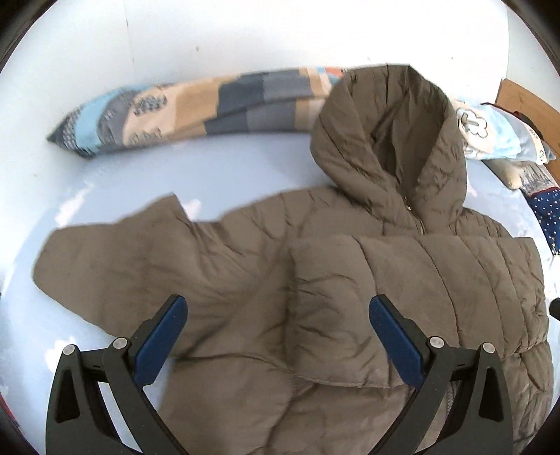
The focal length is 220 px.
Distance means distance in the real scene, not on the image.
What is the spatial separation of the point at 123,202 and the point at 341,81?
0.441 metres

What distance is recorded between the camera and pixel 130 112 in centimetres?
40.4

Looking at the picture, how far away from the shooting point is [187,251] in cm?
19.2

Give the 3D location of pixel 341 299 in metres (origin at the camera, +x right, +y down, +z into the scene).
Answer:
(0.044, 0.045, 0.143)

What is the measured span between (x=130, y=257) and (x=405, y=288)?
0.862 ft

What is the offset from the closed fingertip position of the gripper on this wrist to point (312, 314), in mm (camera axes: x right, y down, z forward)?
(23, 19, 9)

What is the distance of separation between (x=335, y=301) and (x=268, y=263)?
8.7 cm

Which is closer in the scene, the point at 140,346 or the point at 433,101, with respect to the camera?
the point at 140,346

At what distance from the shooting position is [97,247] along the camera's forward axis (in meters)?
0.233

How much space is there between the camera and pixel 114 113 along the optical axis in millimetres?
387

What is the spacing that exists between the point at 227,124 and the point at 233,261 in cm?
39.0

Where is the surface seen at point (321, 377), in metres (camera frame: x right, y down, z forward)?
(0.027, 0.091, 0.115)

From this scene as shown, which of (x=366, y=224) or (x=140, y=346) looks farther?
(x=366, y=224)

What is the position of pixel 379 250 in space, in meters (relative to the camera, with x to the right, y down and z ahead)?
(0.088, 0.014, 0.176)

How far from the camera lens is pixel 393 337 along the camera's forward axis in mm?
78

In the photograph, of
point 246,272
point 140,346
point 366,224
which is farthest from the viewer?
point 366,224

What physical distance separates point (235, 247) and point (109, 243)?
0.601 ft

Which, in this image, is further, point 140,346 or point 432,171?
point 432,171

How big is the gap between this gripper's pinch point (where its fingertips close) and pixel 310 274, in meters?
0.037

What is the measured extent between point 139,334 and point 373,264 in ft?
0.546

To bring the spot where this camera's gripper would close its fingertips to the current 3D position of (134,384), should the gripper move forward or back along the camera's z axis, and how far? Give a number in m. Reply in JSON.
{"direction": "back", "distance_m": 0.087}

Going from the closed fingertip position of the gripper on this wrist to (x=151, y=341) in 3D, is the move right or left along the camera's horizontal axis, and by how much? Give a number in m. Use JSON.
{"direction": "left", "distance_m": 0.050}

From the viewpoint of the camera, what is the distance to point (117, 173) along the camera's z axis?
429 mm

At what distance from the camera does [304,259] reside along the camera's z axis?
0.551 ft

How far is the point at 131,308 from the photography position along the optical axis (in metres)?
0.151

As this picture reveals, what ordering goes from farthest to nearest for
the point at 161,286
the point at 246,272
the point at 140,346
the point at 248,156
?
the point at 248,156
the point at 246,272
the point at 161,286
the point at 140,346

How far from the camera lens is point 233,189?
0.346m
